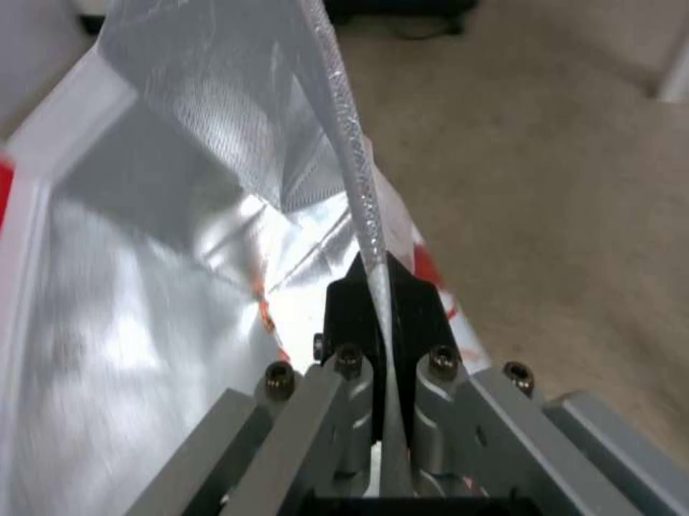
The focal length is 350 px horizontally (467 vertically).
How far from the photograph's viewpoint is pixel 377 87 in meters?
0.84

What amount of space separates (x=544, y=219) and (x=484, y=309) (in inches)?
6.99

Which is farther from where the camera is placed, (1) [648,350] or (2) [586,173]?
(2) [586,173]

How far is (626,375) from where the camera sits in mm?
443

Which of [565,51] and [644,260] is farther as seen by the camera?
[565,51]

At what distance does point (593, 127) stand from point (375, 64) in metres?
0.50

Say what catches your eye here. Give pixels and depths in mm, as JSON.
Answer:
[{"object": "bag wall", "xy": [359, 178], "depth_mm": 115}]

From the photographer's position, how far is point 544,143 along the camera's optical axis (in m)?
0.67

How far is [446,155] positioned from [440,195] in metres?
0.09

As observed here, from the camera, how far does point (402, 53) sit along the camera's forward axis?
89.4 cm

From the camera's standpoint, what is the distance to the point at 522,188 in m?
0.62

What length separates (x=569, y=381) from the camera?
1.478 feet

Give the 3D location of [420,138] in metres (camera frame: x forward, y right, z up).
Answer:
(0.731, 0.162, 0.192)

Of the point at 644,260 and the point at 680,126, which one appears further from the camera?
the point at 680,126

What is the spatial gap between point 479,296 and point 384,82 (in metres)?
0.50

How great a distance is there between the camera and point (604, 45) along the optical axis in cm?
78.9

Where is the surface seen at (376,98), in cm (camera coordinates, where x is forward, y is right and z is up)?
(82.2, 7.7, 28.8)

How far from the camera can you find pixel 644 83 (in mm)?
704
